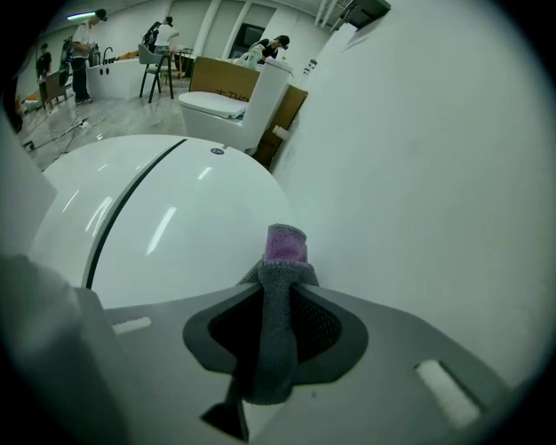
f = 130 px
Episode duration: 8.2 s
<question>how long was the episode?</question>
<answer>The episode lasted 8.2 s.</answer>
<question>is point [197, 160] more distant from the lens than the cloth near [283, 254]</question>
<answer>Yes.</answer>
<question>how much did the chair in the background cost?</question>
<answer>Can't tell the chair's price from a photo.</answer>
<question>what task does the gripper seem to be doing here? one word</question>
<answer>Cleaning</answer>
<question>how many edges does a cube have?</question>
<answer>12 edges</answer>
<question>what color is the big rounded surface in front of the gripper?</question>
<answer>white, with a dark stripe</answer>
